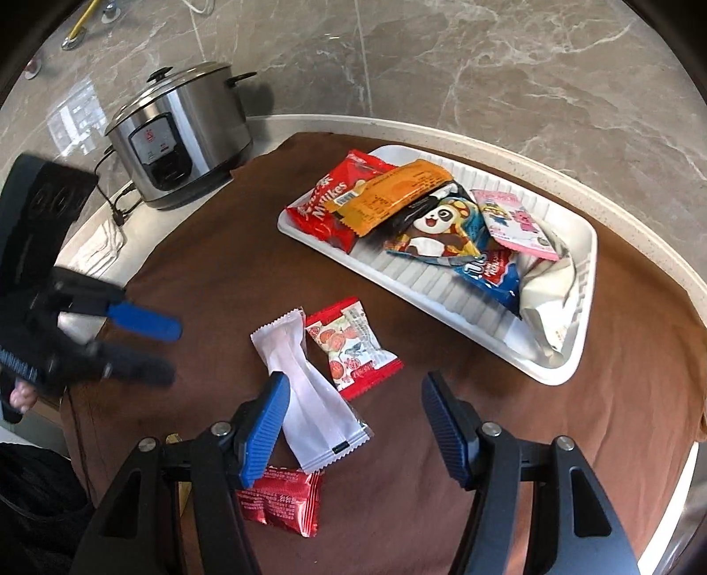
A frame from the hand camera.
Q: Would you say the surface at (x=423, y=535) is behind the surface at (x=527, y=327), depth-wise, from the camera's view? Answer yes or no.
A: No
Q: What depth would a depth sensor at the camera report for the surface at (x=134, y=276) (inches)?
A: Roughly 10.6 inches
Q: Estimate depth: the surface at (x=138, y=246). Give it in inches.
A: Roughly 13.1 inches
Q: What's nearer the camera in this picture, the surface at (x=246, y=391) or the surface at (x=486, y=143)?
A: The surface at (x=246, y=391)
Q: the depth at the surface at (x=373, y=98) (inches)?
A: Roughly 11.2 inches
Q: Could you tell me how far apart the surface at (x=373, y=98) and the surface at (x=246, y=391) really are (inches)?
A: Roughly 14.8 inches
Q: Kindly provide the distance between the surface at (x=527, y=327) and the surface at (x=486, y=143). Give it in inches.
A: Roughly 8.6 inches
